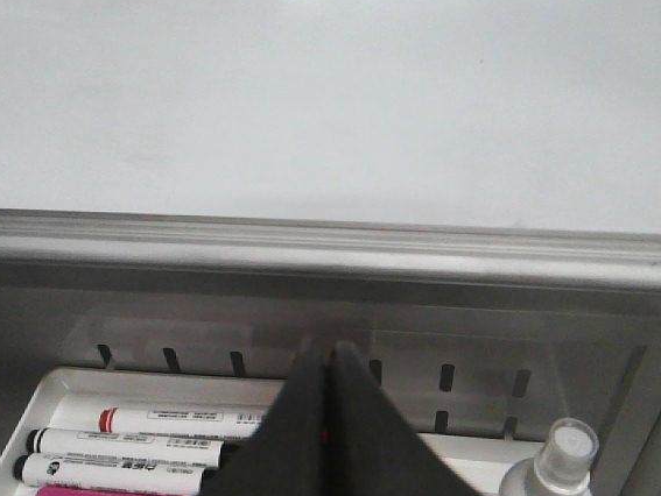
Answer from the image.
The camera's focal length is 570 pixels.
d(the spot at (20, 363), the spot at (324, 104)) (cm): 25
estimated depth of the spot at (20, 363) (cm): 34
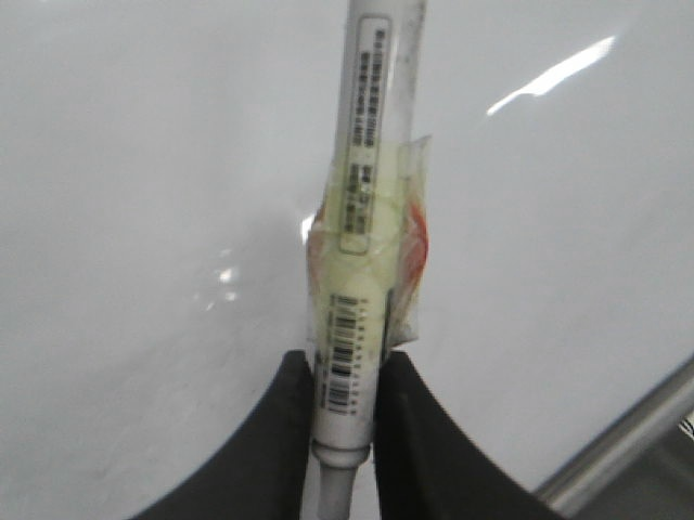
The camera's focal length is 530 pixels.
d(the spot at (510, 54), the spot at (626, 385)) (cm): 14
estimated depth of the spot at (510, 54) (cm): 20
